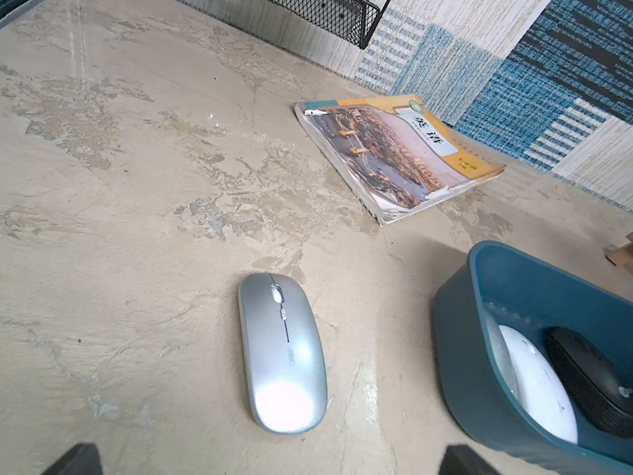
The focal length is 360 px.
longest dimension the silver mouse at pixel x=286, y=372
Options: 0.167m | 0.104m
0.104m
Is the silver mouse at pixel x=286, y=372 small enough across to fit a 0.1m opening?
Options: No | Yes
Yes
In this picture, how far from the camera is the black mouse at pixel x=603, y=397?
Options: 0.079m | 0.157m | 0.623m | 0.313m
0.313m
